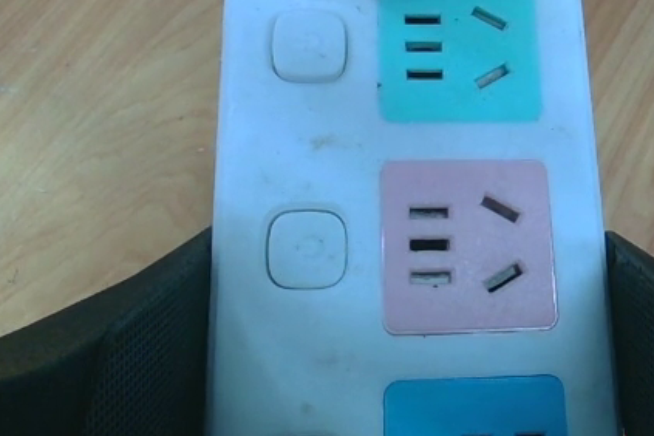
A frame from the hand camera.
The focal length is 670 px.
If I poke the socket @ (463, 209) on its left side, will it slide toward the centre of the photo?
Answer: no
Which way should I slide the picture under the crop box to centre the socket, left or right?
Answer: left
